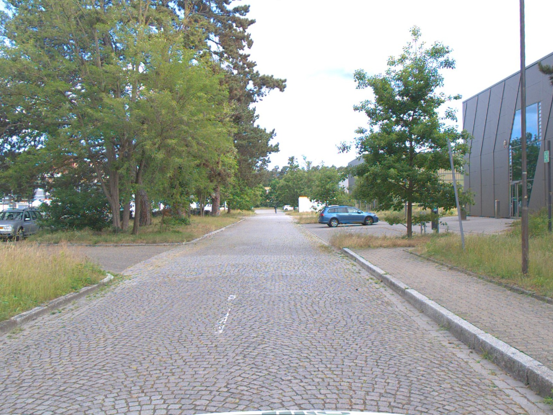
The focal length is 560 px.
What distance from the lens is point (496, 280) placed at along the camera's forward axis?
10.0 meters

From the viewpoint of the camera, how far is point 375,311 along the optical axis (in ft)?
28.0

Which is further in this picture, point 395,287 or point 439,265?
point 439,265

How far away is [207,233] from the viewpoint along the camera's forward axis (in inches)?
1260

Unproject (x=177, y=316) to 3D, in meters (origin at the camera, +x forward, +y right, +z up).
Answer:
(7.99, -1.41, -1.48)

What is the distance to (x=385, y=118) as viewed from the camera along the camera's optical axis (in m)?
21.2

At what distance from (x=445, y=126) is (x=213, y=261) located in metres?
11.1

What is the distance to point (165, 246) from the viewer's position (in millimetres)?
23809

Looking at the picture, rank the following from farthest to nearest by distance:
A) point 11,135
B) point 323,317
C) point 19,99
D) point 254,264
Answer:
point 11,135, point 19,99, point 254,264, point 323,317

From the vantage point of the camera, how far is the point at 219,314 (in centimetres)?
806

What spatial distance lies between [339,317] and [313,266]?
268 inches

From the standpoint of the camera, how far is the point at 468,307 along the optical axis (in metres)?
8.00

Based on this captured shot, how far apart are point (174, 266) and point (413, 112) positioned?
11021 mm

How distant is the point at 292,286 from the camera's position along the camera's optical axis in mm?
10778

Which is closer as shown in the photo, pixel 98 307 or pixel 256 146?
pixel 98 307

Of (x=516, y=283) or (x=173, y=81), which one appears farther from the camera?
(x=173, y=81)

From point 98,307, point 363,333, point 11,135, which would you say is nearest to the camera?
point 363,333

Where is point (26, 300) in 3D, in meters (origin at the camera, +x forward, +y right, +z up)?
(9.12, -4.08, -1.45)

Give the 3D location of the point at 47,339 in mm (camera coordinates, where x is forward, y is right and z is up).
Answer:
(7095, -2912, -1591)

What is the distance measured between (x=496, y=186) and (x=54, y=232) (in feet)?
107

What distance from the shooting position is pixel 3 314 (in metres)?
8.04

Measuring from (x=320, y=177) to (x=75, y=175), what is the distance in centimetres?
2849

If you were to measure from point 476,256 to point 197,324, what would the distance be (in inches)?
268
